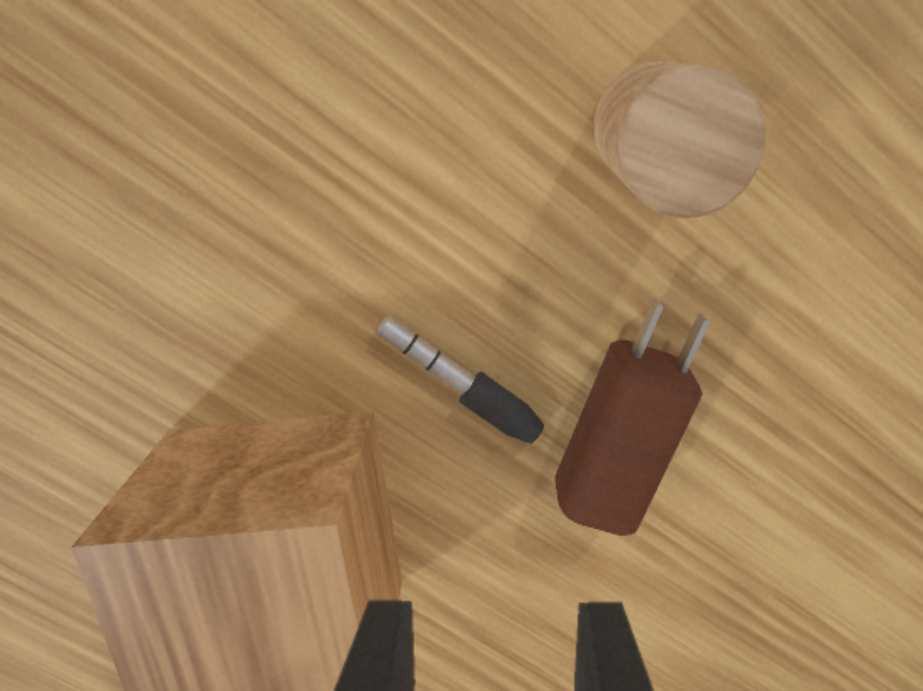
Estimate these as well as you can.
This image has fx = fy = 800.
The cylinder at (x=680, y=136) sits 4.0in from the gripper's fingertips.
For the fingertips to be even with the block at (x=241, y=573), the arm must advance 2.0in.
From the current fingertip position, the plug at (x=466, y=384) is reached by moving 0.3in to the left, 0.2in up and 3.9in forward.
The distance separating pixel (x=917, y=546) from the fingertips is 7.1in.
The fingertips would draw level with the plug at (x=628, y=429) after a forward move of 3.2in.
